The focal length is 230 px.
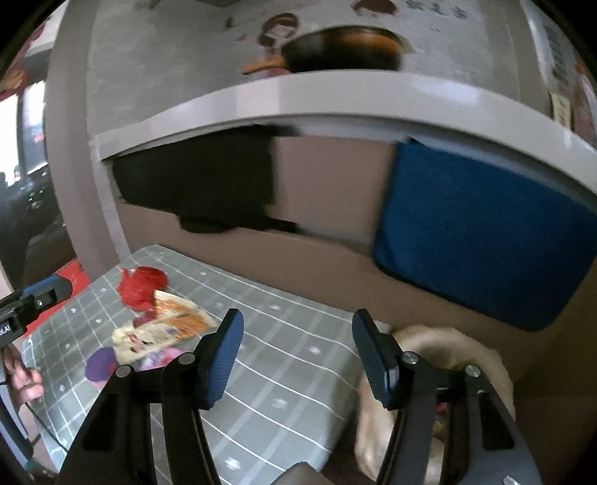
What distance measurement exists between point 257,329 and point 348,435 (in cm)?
20.9

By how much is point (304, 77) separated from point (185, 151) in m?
0.273

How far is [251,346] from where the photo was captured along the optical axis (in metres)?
0.313

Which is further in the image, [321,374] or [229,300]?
[229,300]

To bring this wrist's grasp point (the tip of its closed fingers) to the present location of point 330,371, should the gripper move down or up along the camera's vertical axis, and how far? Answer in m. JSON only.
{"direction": "down", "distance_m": 0.123}

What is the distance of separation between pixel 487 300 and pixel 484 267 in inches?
2.34

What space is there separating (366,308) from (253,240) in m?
0.228

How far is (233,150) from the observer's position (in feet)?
1.038

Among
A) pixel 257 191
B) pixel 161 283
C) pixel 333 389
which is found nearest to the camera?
pixel 333 389

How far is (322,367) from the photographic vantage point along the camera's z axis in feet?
0.925

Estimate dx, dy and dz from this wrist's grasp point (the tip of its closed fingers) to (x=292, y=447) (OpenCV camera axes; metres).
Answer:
(-0.006, 0.178, 0.056)

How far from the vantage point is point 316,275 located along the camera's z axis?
373 mm

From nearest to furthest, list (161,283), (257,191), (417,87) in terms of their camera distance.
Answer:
(417,87), (257,191), (161,283)

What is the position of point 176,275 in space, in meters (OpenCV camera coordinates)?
(-0.268, 0.052, 0.457)

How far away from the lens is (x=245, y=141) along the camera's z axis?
0.301 m

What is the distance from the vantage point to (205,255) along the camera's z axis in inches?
19.62

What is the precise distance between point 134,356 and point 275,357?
0.207 meters

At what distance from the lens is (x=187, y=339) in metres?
0.313

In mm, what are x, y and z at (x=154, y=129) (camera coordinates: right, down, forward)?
(-296, -255, 357)

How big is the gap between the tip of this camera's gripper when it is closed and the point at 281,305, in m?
0.266

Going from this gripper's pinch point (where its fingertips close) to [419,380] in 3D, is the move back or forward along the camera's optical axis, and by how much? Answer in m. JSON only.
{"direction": "back", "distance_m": 0.070}

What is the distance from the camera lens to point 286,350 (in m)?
0.308

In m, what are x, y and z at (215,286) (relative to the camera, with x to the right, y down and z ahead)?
(-0.160, 0.067, 0.428)

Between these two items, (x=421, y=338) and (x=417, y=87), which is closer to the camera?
(x=417, y=87)

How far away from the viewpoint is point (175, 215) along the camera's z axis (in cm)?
49.0

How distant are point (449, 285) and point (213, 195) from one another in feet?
1.315

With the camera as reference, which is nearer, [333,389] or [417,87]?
[417,87]
